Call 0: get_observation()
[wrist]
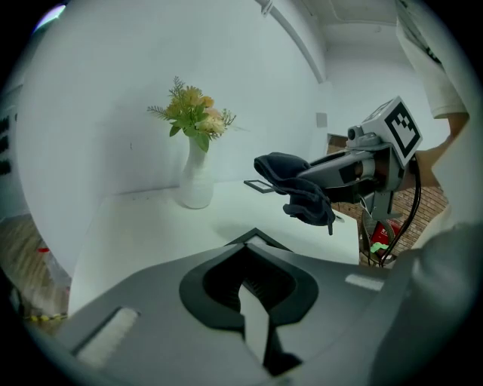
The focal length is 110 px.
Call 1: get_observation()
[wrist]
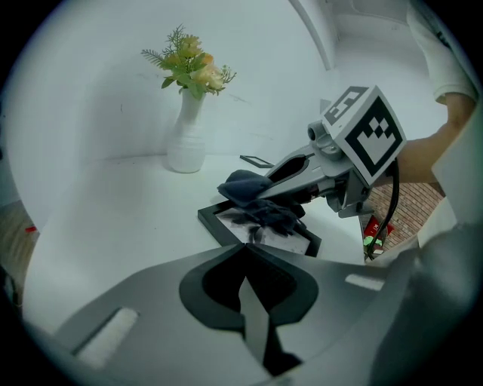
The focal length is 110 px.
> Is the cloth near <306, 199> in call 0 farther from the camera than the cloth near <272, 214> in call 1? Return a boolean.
false
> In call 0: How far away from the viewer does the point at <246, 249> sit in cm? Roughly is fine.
10 centimeters
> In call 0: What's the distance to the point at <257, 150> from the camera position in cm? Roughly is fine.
68 centimeters
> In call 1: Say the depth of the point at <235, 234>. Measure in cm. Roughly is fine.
13 centimeters
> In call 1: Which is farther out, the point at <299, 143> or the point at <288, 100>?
the point at <299, 143>
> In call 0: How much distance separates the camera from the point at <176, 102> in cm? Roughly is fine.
17 centimeters
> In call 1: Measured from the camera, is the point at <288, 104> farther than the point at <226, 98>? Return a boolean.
true
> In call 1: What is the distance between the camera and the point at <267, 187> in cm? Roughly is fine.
16 centimeters
